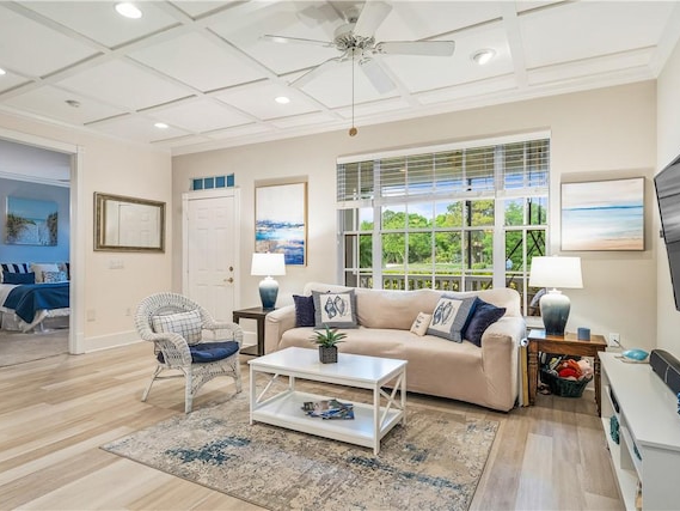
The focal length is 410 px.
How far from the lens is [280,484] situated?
81.4 inches

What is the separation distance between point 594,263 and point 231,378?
3388mm

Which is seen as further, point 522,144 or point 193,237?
point 193,237

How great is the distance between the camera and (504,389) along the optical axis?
2924mm

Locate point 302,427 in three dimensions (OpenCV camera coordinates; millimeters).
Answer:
(-236, 1098, 2614)

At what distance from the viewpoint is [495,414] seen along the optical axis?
117 inches

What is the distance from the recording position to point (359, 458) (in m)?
2.32

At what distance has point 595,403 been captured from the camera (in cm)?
309

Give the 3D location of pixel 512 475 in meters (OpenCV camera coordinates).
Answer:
(0.91, 1.16, 2.15)

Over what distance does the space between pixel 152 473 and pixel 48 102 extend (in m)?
3.70

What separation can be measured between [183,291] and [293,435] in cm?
375

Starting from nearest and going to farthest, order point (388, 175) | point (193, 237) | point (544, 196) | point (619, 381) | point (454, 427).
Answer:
point (619, 381)
point (454, 427)
point (544, 196)
point (388, 175)
point (193, 237)

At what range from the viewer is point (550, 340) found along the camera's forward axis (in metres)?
3.14

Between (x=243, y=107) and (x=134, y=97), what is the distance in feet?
3.28

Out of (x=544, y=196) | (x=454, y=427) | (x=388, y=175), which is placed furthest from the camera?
(x=388, y=175)

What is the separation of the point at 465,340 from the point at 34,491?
116 inches

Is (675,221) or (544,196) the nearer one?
(675,221)

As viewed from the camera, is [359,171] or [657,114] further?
[359,171]

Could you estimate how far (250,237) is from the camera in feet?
17.5

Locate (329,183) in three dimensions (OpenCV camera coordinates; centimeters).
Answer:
(-12, -84, 478)

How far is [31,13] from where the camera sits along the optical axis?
2.53 m

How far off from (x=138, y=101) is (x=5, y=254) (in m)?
5.45

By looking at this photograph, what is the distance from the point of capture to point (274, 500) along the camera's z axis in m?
1.93
